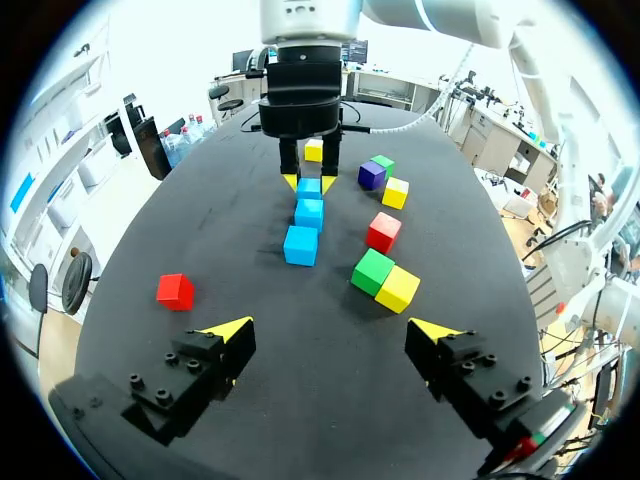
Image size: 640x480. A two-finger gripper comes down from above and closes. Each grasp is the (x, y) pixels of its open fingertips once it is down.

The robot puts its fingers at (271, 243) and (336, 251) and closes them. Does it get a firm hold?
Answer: Yes

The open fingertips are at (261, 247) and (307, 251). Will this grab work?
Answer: No

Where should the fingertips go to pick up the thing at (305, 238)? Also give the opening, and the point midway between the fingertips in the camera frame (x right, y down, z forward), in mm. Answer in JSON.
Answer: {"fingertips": [[279, 248], [326, 253]], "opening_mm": 53, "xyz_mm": [-30, 7, 230]}

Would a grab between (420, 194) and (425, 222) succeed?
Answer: No

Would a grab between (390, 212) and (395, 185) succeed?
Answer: Yes

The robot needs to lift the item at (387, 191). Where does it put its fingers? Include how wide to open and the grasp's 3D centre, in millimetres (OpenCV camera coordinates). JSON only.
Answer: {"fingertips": [[377, 192], [410, 203]], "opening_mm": 52, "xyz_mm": [94, -69, 294]}

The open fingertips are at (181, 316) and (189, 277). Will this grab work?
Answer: Yes

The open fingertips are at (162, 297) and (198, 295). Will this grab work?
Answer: Yes

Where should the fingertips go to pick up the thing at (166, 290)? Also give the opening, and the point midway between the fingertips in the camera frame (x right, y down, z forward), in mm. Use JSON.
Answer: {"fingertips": [[175, 330], [185, 266]], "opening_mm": 79, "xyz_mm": [-166, 58, 184]}

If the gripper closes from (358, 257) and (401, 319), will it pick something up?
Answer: Yes

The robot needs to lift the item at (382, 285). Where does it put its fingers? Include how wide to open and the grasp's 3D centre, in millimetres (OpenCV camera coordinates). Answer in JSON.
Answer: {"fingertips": [[349, 263], [416, 306]], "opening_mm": 85, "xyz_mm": [55, 42, 209]}

